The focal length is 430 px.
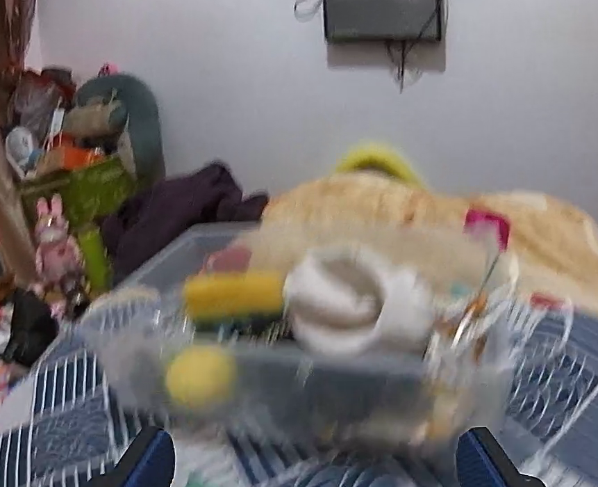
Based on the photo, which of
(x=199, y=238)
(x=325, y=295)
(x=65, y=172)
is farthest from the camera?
(x=65, y=172)

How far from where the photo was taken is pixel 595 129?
4.008 ft

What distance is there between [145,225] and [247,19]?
3.561 feet

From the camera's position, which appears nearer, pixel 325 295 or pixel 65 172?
pixel 325 295

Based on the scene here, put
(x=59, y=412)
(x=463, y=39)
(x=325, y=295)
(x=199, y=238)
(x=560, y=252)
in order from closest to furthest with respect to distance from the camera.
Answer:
1. (x=325, y=295)
2. (x=59, y=412)
3. (x=199, y=238)
4. (x=560, y=252)
5. (x=463, y=39)

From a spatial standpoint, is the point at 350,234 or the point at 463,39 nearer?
the point at 350,234

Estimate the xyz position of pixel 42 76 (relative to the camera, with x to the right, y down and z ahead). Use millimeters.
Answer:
(-1172, -829, 1632)

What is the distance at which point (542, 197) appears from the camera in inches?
30.79

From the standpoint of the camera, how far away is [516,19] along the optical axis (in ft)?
3.893

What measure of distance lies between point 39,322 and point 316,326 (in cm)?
68.9

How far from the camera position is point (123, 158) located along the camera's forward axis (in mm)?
1647

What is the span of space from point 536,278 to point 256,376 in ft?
1.792

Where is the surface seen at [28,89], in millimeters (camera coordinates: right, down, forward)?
(-1254, -787, 1642)

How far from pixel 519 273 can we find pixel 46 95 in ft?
6.488

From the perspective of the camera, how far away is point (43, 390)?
313mm

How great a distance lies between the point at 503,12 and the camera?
46.96 inches

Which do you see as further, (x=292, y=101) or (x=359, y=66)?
(x=292, y=101)

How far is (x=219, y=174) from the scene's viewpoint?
0.926 metres

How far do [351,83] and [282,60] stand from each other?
276 mm

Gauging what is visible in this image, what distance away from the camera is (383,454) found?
20.3 cm

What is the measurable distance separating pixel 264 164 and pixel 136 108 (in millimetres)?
593

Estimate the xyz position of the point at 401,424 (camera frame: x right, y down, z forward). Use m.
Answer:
(0.049, 0.084, 0.186)

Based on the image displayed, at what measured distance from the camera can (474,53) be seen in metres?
1.291
